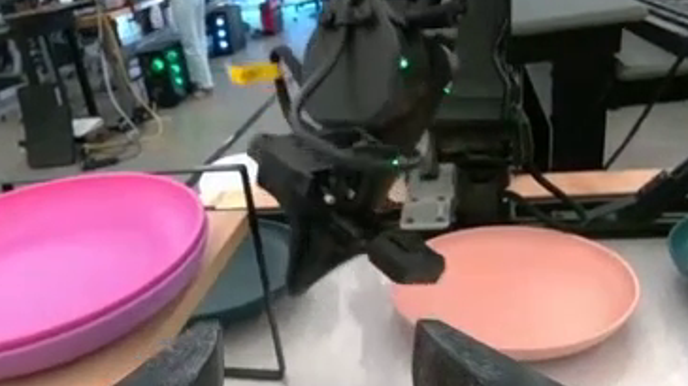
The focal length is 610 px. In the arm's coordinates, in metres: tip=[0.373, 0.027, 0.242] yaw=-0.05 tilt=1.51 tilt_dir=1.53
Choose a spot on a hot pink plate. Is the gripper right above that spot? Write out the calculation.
Hot pink plate: pixel (46, 255)
Spot straight below the gripper: below the picture
Gap right in the picture: about -0.158 m
Gap up in the picture: about 0.245 m
Picture right, in the arm's axes = (cos(yaw), sin(yaw)) = (cos(-0.05), sin(-0.05)) = (0.999, -0.050)
Picture up, in the arm's axes = (-sin(yaw), cos(yaw)) = (0.050, 0.999)
Move = gap right * picture right + gap up * picture up = -0.158 * (0.999, -0.050) + 0.245 * (0.050, 0.999) = (-0.146, 0.253) m
Goal = tip + move = (0.373, 0.027) + (-0.146, 0.253) = (0.227, 0.280) m
Length of the move = sqrt((-0.146)^2 + 0.253^2) = 0.292 m
Lined up (within 0.02 m)? 0.292 >= 0.02, so no
